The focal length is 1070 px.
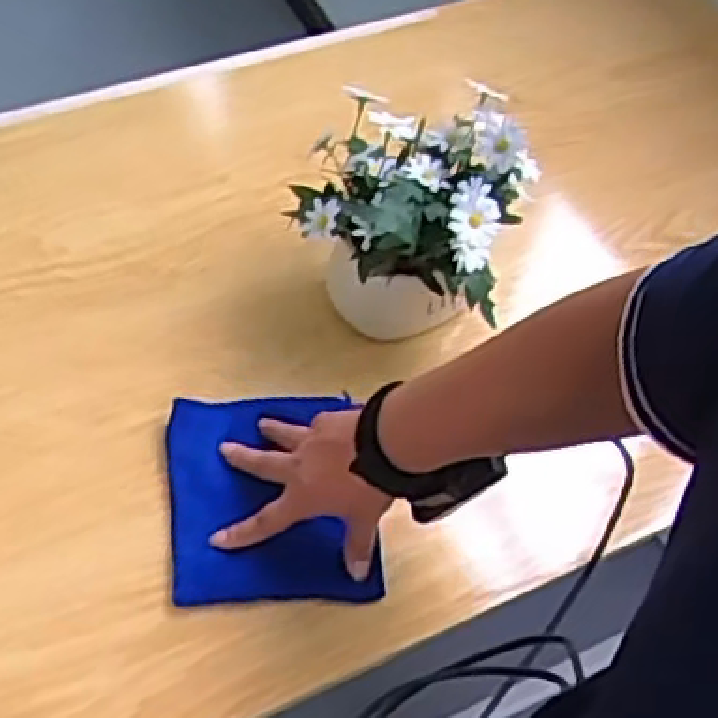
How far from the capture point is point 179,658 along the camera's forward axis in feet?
2.260

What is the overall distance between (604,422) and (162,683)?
0.326 meters

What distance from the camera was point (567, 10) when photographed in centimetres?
107.2

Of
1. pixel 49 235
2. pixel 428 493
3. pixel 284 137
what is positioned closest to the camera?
pixel 428 493

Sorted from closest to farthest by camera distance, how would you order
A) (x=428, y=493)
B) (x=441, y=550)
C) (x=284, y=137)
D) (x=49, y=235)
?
(x=428, y=493) → (x=441, y=550) → (x=49, y=235) → (x=284, y=137)

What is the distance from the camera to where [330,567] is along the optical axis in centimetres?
71.5

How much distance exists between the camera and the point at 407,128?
731 mm

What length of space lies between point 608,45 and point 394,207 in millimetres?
430

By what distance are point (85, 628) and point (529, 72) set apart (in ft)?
2.130

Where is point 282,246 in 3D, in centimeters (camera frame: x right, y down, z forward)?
(-6.3, -9.3, 87.9)

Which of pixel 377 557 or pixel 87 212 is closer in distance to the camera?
pixel 377 557

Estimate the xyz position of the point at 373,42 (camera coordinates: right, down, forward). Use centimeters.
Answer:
(1.5, -30.9, 103.6)

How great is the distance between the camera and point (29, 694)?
0.665 m

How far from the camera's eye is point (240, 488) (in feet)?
2.441

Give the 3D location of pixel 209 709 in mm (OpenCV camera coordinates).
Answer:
(-94, 218, 677)

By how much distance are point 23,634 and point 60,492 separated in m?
0.102

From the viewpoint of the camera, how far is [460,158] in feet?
2.615

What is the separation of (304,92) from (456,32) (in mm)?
171

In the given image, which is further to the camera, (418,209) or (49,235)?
(49,235)

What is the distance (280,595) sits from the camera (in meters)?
0.713

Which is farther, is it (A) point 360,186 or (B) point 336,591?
(A) point 360,186

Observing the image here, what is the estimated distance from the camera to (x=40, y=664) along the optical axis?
0.676 m

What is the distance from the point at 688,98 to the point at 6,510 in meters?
0.736
